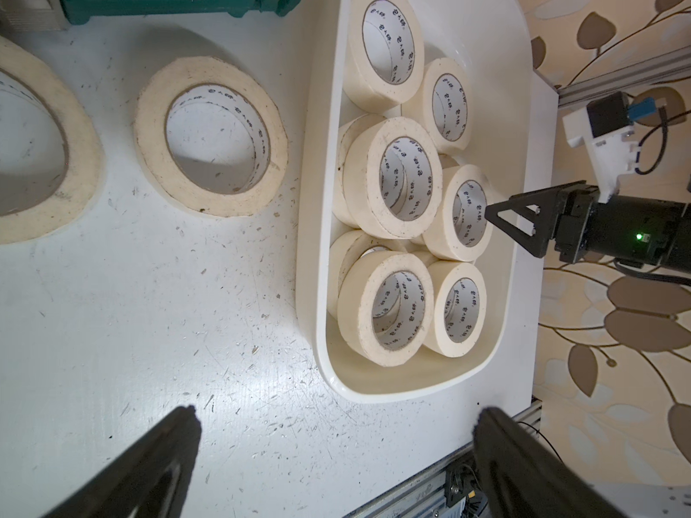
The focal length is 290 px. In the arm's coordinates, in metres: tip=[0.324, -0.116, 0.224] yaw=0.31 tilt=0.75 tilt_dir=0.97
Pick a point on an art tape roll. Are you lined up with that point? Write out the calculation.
Art tape roll: at (392, 175)
Where the gripper would land, going straight down: (202, 310)
Gap right in the picture: about 0.212 m
Gap up in the picture: about 0.136 m
Picture right, in the arm's axes = (cos(yaw), sin(yaw)) = (cos(0.31), sin(0.31)) = (0.952, 0.305)
Picture up, in the arm's axes = (-sin(yaw), cos(yaw)) = (-0.305, 0.952)
Move = gap right * picture right + gap up * picture up = 0.212 * (0.952, 0.305) + 0.136 * (-0.305, 0.952) = (0.160, 0.194) m
Target = tip + move = (0.324, -0.116) + (0.160, 0.194) = (0.484, 0.078) m
Length of the move = sqrt(0.160^2 + 0.194^2) = 0.251 m
Lined up (within 0.02 m)? 0.251 >= 0.02, so no
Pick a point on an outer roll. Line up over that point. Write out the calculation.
Outer roll: at (384, 310)
Where the gripper would land, going straight down: (202, 310)
Gap right in the picture: about 0.196 m
Gap up in the picture: about -0.019 m
Picture right, in the arm's axes = (cos(yaw), sin(yaw)) = (cos(0.31), sin(0.31)) = (0.952, 0.305)
Picture up, in the arm's axes = (-sin(yaw), cos(yaw)) = (-0.305, 0.952)
Move = gap right * picture right + gap up * picture up = 0.196 * (0.952, 0.305) + (-0.019) * (-0.305, 0.952) = (0.192, 0.042) m
Target = tip + move = (0.324, -0.116) + (0.192, 0.042) = (0.516, -0.074) m
Length of the move = sqrt(0.192^2 + 0.042^2) = 0.197 m
Lined up already (within 0.02 m)? 0.197 >= 0.02, so no
